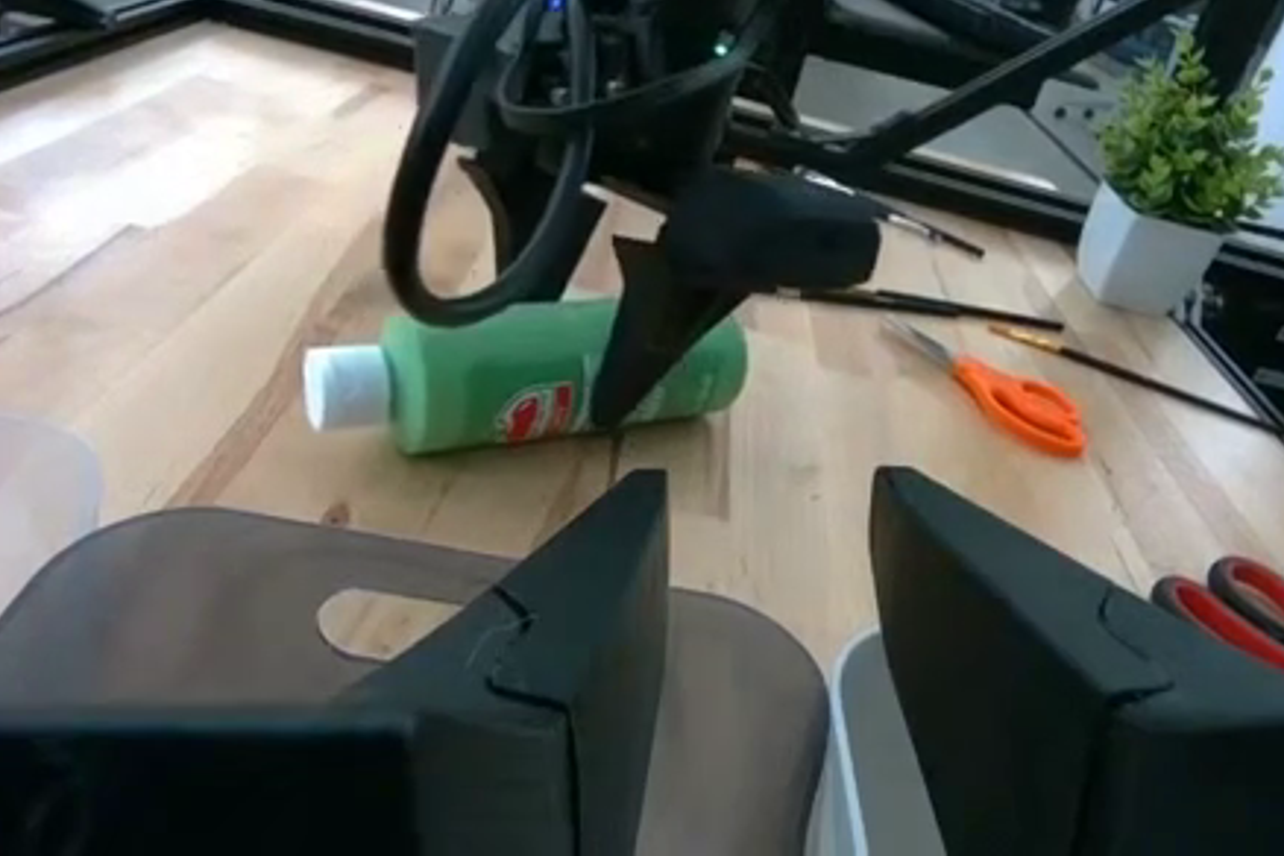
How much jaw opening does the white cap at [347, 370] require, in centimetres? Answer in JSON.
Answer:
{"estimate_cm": 2.5}
